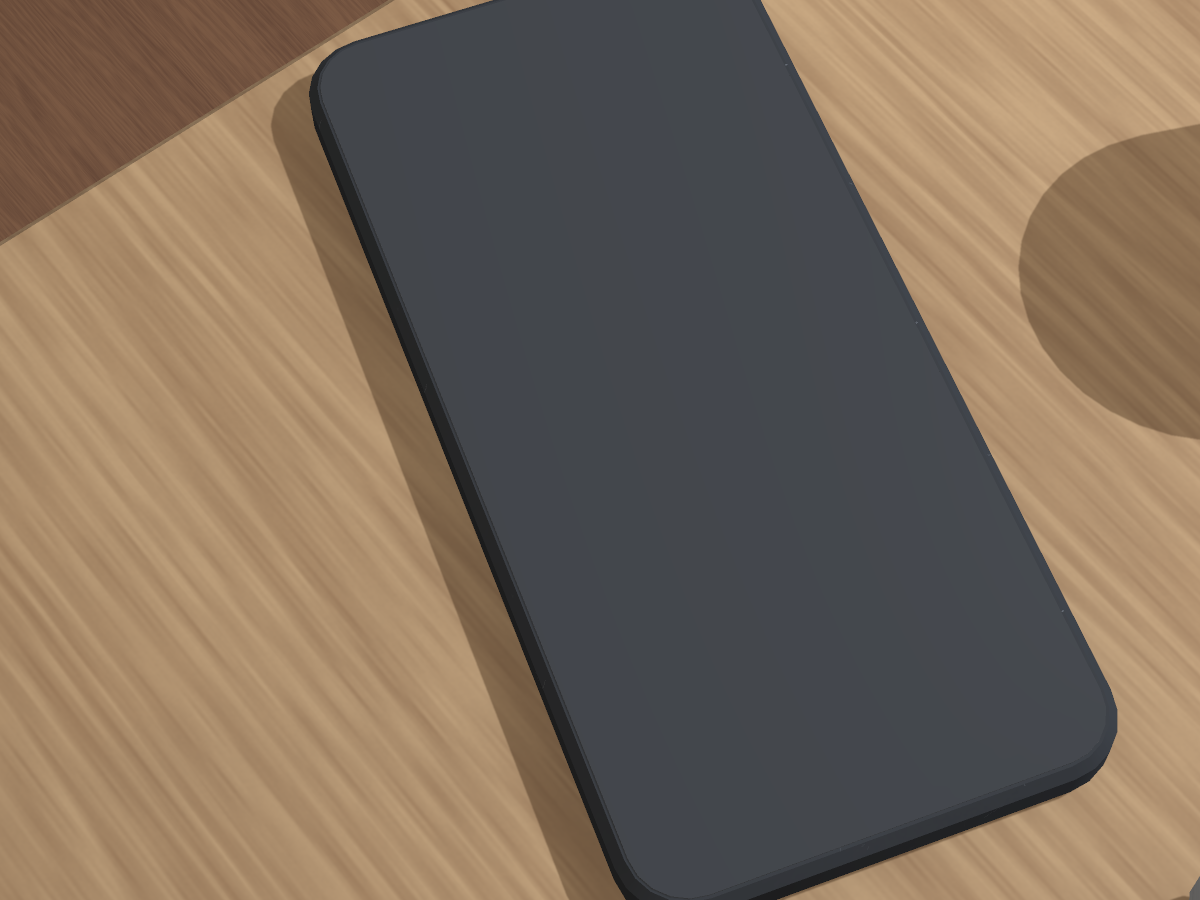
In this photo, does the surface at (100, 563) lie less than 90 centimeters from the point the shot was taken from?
Yes.
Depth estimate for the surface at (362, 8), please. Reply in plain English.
Depth: 161.8 centimeters.
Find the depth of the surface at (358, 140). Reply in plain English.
About 42.2 centimeters.
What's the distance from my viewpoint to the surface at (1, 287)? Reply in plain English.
Around 41.8 centimeters.
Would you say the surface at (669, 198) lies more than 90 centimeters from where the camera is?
No.
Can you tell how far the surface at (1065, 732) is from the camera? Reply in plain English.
Roughly 37.5 centimeters.
